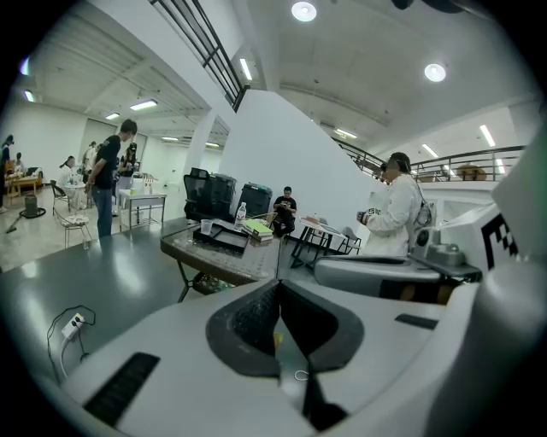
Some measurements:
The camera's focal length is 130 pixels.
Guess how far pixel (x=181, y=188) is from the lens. 2.57 meters
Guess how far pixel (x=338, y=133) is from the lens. 6.99 meters
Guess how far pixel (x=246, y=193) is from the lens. 2.69 meters
